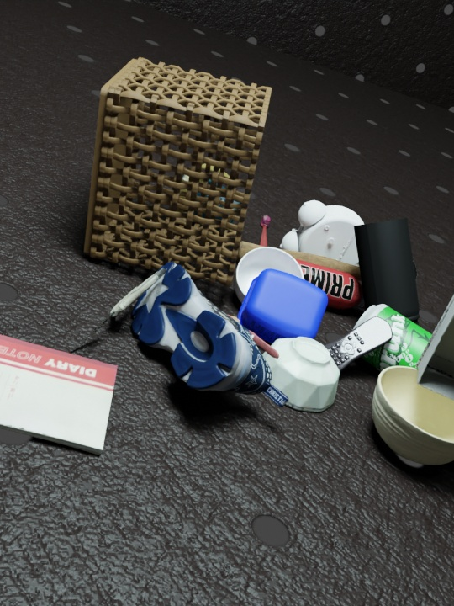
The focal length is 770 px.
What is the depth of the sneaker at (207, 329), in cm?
98.3
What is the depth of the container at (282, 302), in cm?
109.8
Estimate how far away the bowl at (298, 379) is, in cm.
102.6
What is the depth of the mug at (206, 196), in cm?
132.4
